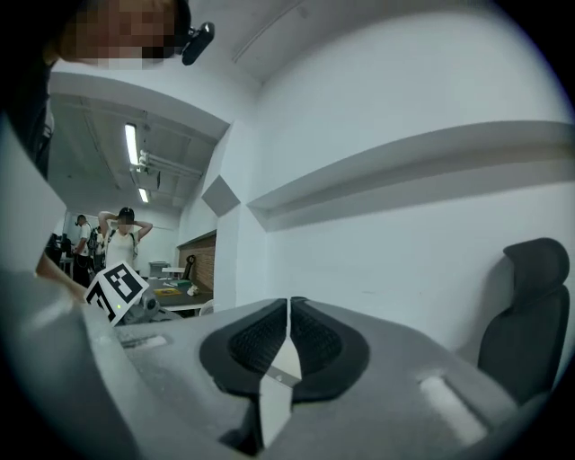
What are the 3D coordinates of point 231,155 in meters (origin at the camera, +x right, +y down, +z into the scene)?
(-0.359, -0.458, 0.745)

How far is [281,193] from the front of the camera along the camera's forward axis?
0.652 m

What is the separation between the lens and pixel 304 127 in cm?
54.4

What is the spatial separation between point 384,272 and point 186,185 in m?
4.613

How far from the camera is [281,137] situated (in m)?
0.649

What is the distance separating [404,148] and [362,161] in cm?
14.3

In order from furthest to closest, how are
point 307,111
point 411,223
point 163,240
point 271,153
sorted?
point 163,240 → point 271,153 → point 307,111 → point 411,223

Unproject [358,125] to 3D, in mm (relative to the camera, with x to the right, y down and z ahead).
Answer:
(235, -357, 367)

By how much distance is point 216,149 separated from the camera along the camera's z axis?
0.963 m

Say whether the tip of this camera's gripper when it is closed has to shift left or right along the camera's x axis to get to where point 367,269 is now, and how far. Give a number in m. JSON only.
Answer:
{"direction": "right", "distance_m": 0.293}

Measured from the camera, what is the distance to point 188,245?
294.9 centimetres

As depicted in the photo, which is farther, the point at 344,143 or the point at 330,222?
the point at 330,222

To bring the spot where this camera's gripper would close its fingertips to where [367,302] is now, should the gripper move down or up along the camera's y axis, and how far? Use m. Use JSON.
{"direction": "down", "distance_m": 0.212}

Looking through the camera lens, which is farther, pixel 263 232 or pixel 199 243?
pixel 199 243

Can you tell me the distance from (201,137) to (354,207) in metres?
2.778

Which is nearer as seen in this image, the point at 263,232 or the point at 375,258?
the point at 375,258

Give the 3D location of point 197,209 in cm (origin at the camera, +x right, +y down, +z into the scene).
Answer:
(-163.3, -35.1, 212.8)

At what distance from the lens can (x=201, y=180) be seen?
95.29 inches

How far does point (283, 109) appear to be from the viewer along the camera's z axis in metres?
0.705

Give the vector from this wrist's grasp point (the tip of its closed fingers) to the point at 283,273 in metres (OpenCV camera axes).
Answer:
(-0.024, 0.185, 0.603)

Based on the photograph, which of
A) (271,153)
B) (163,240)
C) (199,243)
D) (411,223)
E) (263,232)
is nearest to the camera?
(411,223)

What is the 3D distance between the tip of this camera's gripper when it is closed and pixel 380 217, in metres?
0.484

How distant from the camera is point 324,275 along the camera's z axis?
553 millimetres

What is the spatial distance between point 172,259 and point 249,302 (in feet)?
17.684

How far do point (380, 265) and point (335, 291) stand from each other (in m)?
0.204

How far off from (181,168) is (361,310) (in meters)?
3.524

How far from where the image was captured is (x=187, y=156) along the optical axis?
2277 millimetres
